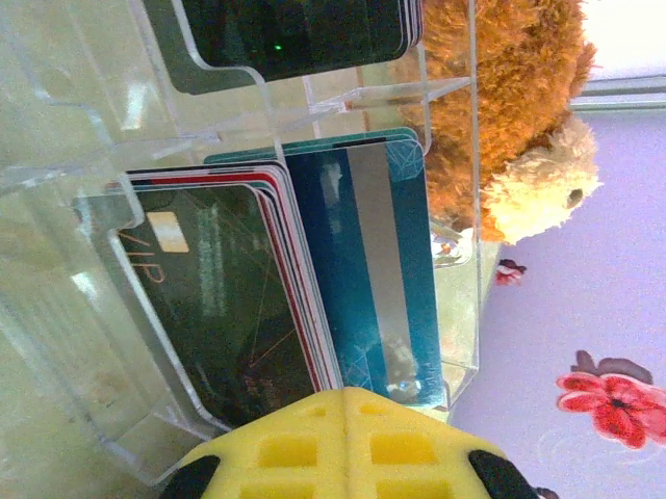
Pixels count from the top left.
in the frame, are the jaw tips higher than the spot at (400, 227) No.
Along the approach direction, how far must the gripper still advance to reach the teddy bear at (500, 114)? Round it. About 14 centimeters along the axis.
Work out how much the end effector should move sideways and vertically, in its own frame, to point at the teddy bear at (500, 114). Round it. The gripper should go 8 centimeters to the right and 5 centimeters up.
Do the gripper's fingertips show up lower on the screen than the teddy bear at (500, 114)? Yes.
